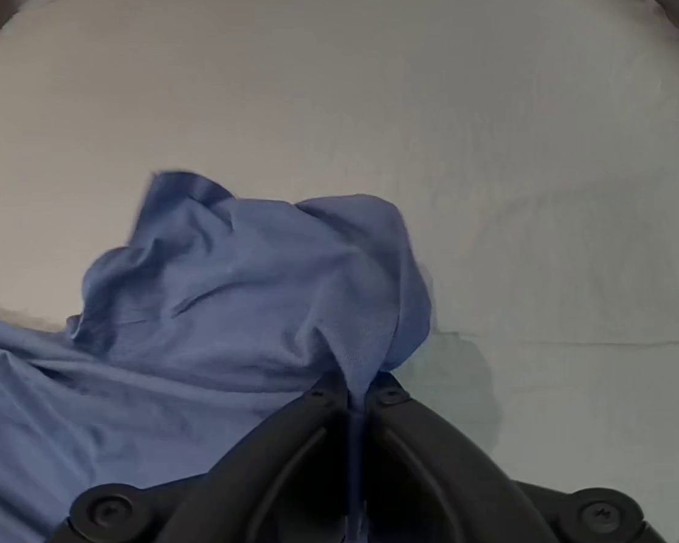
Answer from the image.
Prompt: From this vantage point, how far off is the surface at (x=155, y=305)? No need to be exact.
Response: Around 20 cm.

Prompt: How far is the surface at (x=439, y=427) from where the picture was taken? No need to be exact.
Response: Around 8 cm.

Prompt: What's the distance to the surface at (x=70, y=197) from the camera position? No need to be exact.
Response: Around 26 cm.

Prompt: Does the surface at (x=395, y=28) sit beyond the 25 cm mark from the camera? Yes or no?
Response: Yes.

